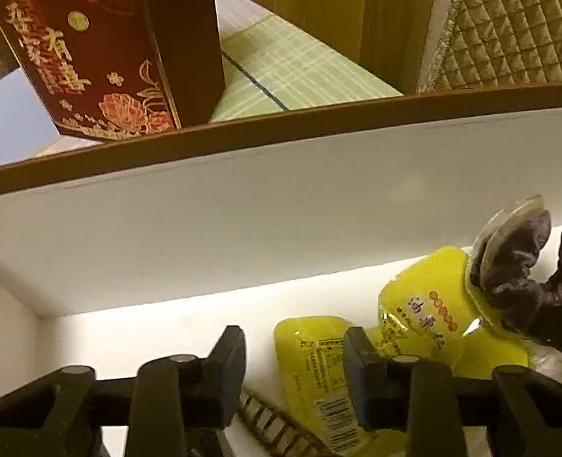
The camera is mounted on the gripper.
> What's the distance from my viewpoint to the point at column 312, row 18?
A. 25cm
B. 13cm
C. 48cm
D. 91cm
C. 48cm
> If I'm looking through this camera, how far away is the point at column 219, row 65?
A. 13cm
B. 28cm
C. 59cm
B. 28cm
> Which sits closer to the camera, the point at column 273, row 8 or the point at column 503, row 151, in this frame?
A. the point at column 503, row 151
B. the point at column 273, row 8
A. the point at column 503, row 151
> What distance separates the point at column 439, row 307 from the camera?
A. 20cm
B. 11cm
A. 20cm
